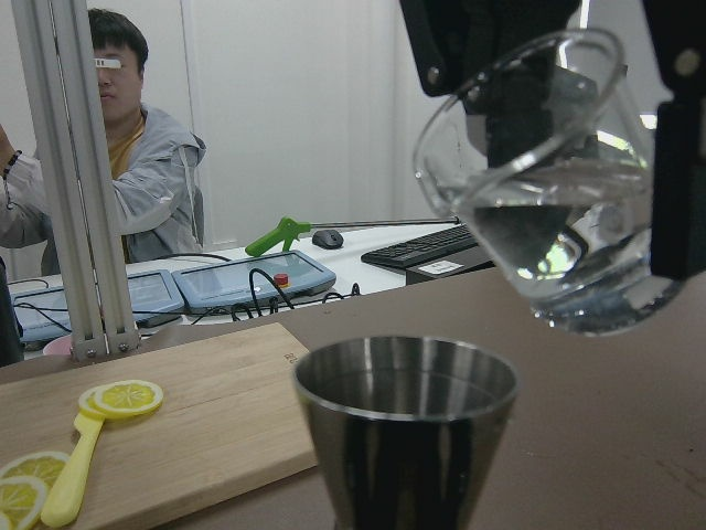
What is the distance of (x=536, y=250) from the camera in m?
0.14

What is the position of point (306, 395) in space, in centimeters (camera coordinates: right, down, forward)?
(-1.7, 4.6, 18.4)

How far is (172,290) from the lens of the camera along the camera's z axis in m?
0.97

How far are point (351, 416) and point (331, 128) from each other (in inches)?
108.62

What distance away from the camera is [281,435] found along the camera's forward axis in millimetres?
419

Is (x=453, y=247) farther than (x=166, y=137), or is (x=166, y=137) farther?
(x=166, y=137)

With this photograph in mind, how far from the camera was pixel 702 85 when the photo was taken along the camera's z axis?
0.395 feet

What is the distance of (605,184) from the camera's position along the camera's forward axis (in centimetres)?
12.8

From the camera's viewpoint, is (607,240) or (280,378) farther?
(280,378)

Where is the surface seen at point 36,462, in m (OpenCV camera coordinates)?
(-0.237, 0.145, 0.381)

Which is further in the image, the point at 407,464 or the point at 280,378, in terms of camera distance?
the point at 280,378

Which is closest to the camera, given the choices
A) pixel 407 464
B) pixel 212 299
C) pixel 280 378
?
pixel 407 464

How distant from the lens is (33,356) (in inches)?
31.60

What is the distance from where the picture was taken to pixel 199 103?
7.966 ft

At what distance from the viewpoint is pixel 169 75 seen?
2.33m

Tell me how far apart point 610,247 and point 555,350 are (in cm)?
49.3

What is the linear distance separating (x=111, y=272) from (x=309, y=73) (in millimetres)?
2327

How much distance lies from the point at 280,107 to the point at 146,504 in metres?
2.50

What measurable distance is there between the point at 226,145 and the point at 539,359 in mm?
2268

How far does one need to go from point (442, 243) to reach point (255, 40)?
1.73m

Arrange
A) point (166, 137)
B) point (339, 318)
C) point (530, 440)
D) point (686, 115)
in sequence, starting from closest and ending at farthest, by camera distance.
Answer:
point (686, 115) < point (530, 440) < point (339, 318) < point (166, 137)

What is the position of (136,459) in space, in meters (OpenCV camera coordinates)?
(-0.166, 0.147, 0.391)

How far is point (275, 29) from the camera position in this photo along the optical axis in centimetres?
250.8
